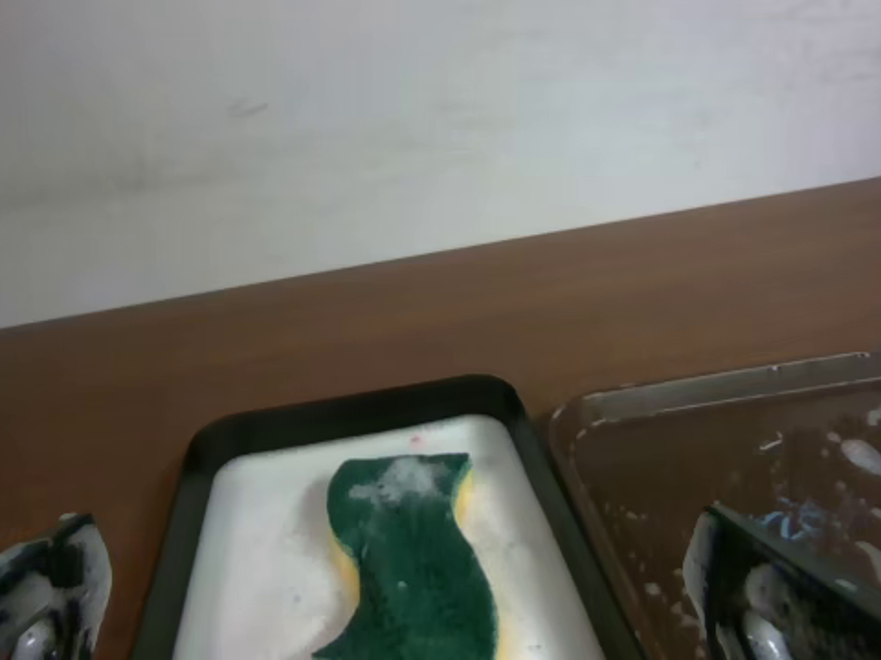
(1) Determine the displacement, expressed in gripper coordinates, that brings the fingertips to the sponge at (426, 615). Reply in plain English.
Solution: In the end effector's own frame, reaching the sponge at (426, 615) takes a move of 0.011 m right, 0.132 m down and 0.090 m forward.
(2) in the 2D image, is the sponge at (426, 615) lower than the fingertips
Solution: Yes.
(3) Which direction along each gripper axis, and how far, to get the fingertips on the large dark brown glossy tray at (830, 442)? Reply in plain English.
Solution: The hand-frame displacement from the fingertips to the large dark brown glossy tray at (830, 442) is 0.238 m right, 0.127 m down and 0.196 m forward.
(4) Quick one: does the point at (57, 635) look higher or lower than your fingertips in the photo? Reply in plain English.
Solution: The point at (57, 635) is lower in the photo.
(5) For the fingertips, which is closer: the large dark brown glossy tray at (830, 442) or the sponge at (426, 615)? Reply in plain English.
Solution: Of the large dark brown glossy tray at (830, 442) and the sponge at (426, 615), the one with less distance to the fingertips is the sponge.
